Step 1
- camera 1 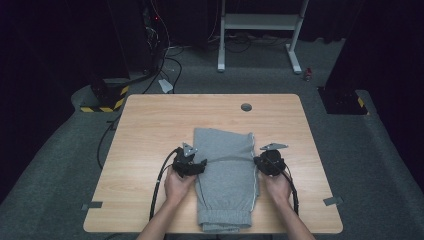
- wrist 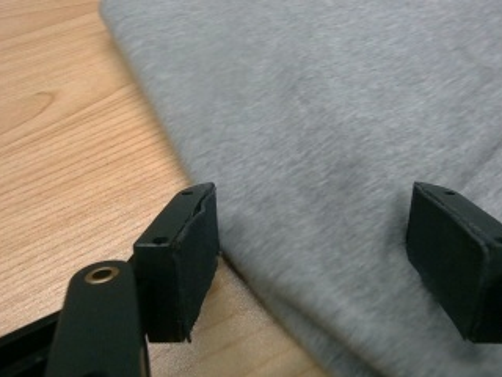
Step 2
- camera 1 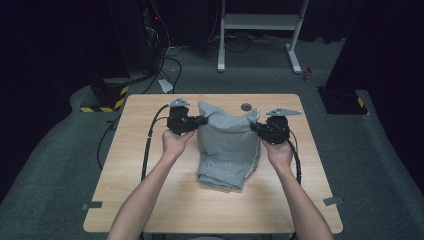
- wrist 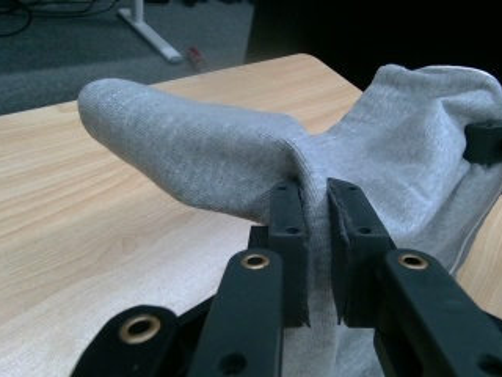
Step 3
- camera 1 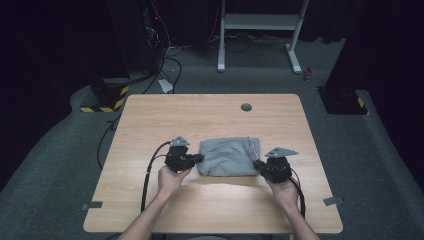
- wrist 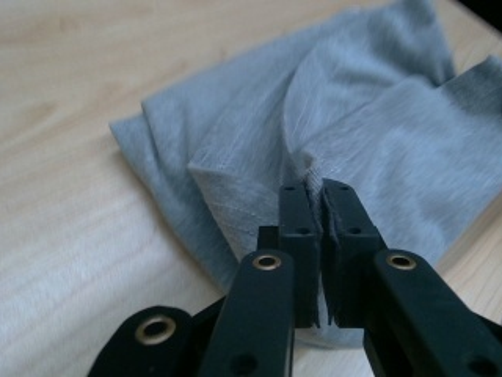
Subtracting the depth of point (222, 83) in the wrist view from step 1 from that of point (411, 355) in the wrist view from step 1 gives -5.8 cm.
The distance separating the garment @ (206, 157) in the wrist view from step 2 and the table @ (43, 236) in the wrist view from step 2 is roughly 21.1 cm.
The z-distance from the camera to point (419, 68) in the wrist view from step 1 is 13.7 cm.
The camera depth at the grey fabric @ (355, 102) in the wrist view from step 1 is 12.2 cm.
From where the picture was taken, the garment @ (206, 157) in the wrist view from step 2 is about 10.3 cm away.
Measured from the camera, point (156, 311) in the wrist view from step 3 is 6.4 cm away.
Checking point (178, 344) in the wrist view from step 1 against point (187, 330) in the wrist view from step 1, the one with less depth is point (187, 330) in the wrist view from step 1.
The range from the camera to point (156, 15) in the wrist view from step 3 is 25.2 cm.
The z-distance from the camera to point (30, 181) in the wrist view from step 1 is 12.9 cm.
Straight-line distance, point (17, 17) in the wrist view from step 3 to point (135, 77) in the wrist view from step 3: 8.0 cm.
